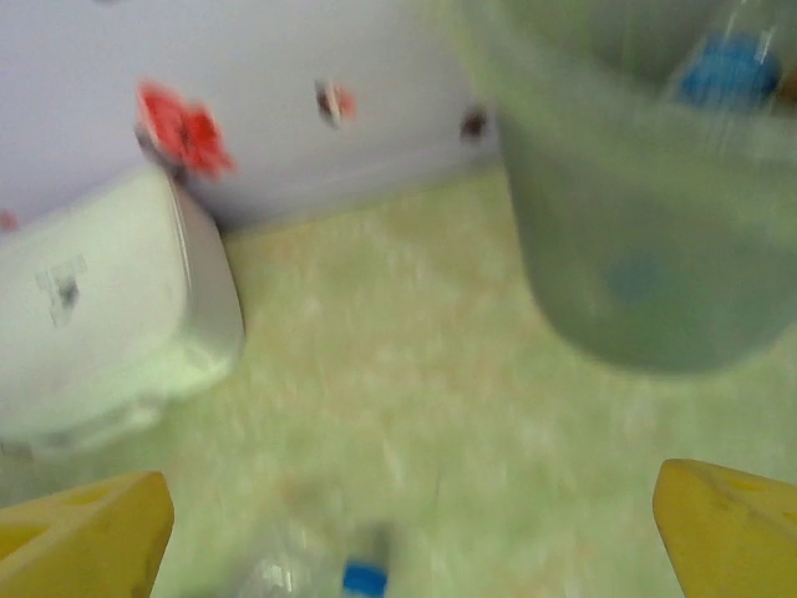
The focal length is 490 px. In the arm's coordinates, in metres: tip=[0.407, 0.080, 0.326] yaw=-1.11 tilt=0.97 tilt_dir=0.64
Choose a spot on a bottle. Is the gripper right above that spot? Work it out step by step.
Bottle: pixel (735, 69)
Spot straight below the gripper: (521, 548)
Gap right in the picture ≈ 0.171 m
Gap up in the picture ≈ 0.244 m
Picture right, in the arm's axes = (cos(yaw), sin(yaw)) = (cos(-1.11), sin(-1.11)) = (0.445, -0.896)
Picture up, in the arm's axes = (-sin(yaw), cos(yaw)) = (0.896, 0.445)
Move = gap right * picture right + gap up * picture up = 0.171 * (0.445, -0.896) + 0.244 * (0.896, 0.445) = (0.295, -0.045) m
New position = tip + move = (0.407, 0.080) + (0.295, -0.045) = (0.702, 0.035) m
Length of the move = sqrt(0.295^2 + (-0.045)^2) = 0.298 m
Lined up (within 0.02 m)? 0.298 >= 0.02, so no
